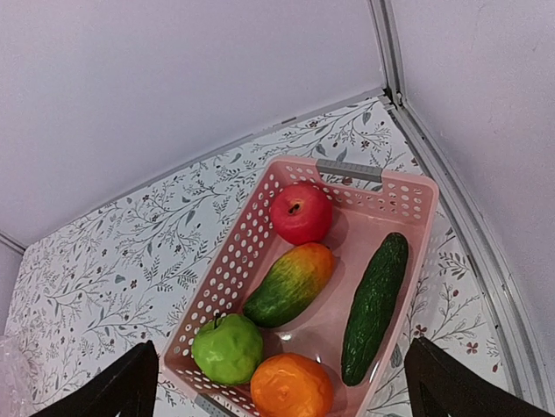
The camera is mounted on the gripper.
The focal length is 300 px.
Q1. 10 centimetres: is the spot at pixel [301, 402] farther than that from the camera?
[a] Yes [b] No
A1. [a]

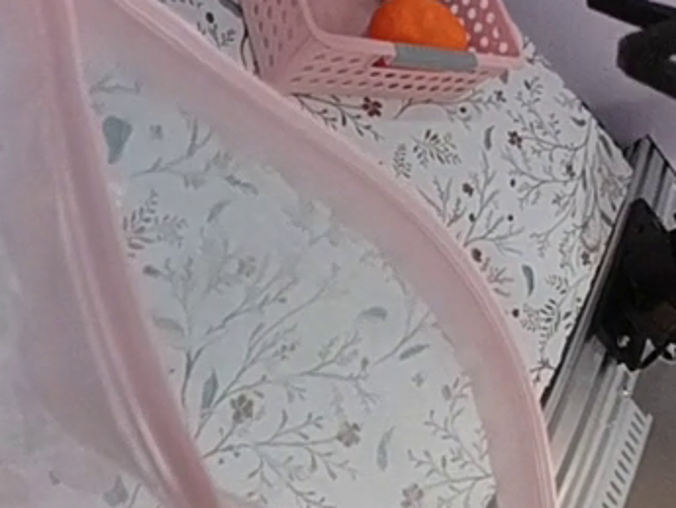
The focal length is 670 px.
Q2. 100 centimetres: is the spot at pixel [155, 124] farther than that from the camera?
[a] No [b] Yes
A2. [a]

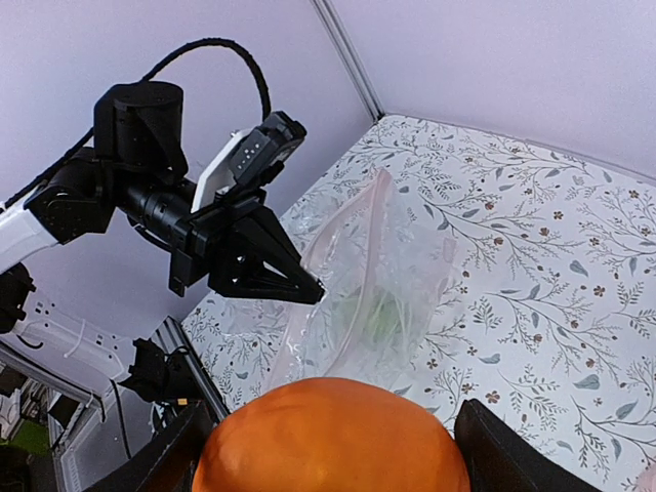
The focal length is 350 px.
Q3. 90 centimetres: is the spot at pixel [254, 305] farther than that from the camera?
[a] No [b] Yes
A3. [a]

